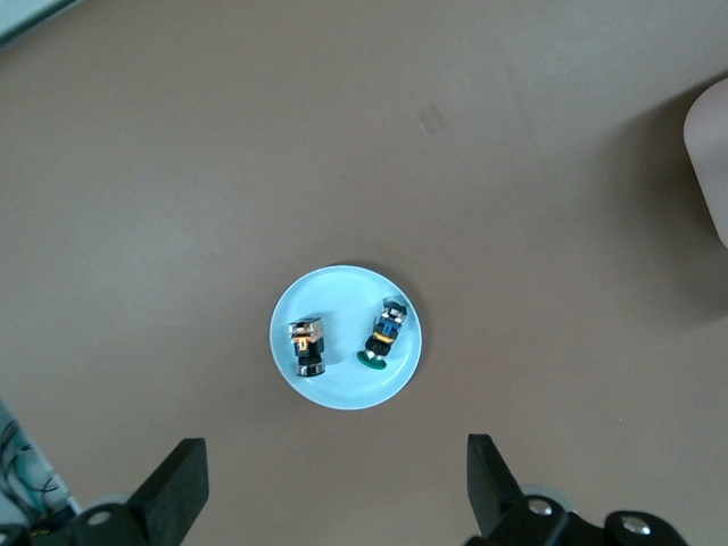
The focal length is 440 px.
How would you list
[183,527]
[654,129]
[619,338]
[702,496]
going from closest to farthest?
[183,527] < [654,129] < [619,338] < [702,496]

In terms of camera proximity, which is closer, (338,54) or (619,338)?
(338,54)

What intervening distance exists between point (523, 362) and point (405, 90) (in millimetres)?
349

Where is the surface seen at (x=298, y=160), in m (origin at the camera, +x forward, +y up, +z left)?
(0.511, 0.136, 0.080)

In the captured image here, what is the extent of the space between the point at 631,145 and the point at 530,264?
6.52 inches

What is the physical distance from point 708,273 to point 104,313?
741 mm

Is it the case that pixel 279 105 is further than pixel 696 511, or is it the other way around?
pixel 696 511

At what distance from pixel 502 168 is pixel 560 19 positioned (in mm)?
159

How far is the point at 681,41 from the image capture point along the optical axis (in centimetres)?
44.9

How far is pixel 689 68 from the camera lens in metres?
0.454

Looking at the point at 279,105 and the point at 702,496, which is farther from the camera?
the point at 702,496

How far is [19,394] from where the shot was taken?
0.616m

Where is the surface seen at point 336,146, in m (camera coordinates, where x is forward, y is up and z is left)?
(0.503, 0.151, 0.036)

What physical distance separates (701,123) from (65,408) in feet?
2.753

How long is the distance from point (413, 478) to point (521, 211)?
1.226ft

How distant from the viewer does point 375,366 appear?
0.521m

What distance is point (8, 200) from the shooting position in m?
0.556

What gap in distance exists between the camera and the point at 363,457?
589mm

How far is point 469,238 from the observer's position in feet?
1.683

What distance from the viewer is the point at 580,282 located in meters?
0.512

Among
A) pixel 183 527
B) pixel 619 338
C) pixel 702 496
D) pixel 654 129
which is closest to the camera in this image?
pixel 183 527

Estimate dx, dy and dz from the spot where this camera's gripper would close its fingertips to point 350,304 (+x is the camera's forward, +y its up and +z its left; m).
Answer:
(0.377, 0.030, 0.010)

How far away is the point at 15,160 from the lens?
543mm

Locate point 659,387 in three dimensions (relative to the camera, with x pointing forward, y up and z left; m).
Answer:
(0.530, -0.133, -0.354)

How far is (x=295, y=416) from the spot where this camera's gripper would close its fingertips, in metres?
0.446

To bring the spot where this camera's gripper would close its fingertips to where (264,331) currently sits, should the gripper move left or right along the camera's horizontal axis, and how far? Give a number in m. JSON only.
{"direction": "left", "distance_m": 0.121}

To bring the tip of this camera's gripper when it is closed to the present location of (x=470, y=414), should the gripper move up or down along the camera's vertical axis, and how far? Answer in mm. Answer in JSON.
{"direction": "down", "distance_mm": 112}
